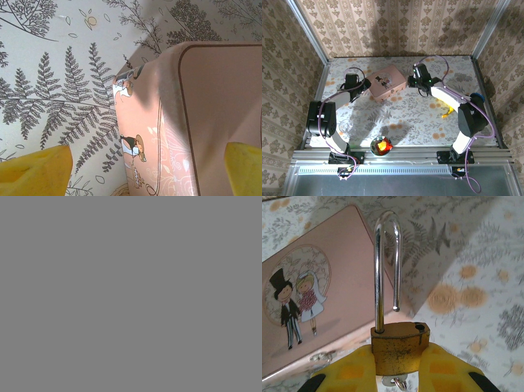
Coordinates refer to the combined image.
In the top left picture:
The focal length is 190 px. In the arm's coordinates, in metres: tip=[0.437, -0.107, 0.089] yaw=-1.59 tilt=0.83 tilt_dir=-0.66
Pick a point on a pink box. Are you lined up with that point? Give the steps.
Pink box: at (230, 98)
Spot straight below the gripper: (100, 140)
Error right in the image ≈ 0.044 m
Error up in the image ≈ 0.028 m
Image right, in the arm's axes = (cos(yaw), sin(yaw)) = (cos(-1.59), sin(-1.59)) = (-0.019, -1.000)
Image up, in the arm's axes = (-sin(yaw), cos(yaw)) = (1.000, -0.019)
Move = error right * image right + error up * image up = 0.044 * (-0.019, -1.000) + 0.028 * (1.000, -0.019) = (0.027, -0.045) m
New position = tip + move = (0.437, -0.107) + (0.027, -0.045) = (0.464, -0.152) m
Distance to move = sqrt(0.027^2 + (-0.045)^2) = 0.052 m
Lined up (within 0.02 m)? 0.052 >= 0.02, so no
